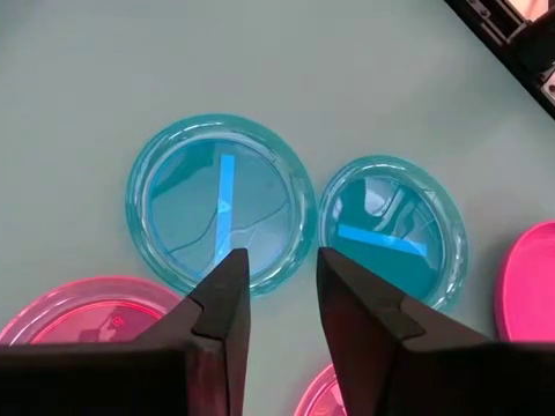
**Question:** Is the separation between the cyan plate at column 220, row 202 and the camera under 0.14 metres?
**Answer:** Nope.

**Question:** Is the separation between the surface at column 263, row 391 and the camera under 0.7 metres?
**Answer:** Yep.

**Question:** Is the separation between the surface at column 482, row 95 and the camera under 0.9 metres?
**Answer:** Yep.

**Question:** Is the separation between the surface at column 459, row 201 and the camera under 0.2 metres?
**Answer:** Nope.

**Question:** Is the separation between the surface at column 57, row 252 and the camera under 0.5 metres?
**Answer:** Yep.

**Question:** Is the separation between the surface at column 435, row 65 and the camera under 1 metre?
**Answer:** Yep.

